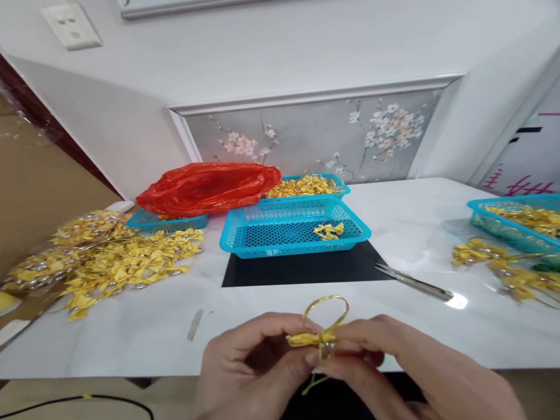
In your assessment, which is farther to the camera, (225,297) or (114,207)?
(114,207)

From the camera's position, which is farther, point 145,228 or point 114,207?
point 114,207

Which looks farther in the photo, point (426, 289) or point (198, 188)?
point (198, 188)

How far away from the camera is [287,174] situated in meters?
0.680

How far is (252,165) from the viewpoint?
1.621 ft

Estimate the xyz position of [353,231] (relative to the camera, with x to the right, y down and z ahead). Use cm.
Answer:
(15.0, 5.8, 39.4)

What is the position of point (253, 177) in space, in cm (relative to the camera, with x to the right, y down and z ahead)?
(-7.8, -12.5, 53.3)

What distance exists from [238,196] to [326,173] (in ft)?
1.172

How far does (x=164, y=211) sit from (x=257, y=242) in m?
0.273

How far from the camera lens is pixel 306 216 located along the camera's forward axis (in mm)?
504

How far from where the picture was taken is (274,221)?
1.631 feet

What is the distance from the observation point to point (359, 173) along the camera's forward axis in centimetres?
68.7

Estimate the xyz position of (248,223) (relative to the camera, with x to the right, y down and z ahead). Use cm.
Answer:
(-8.5, 4.7, 49.3)

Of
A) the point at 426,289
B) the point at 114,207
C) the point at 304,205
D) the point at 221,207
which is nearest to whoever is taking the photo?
the point at 426,289

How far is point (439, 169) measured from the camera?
2.290ft

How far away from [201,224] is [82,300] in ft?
0.899

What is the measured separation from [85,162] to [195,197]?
0.397m

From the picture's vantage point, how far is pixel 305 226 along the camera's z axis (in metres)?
0.471

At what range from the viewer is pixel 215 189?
0.637 metres

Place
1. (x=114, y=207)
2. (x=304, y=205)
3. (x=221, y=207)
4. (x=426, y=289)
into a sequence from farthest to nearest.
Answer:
(x=114, y=207) → (x=304, y=205) → (x=221, y=207) → (x=426, y=289)

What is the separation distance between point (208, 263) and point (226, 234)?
3.54 inches

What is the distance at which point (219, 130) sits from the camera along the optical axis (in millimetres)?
548

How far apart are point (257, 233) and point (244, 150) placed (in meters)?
0.365
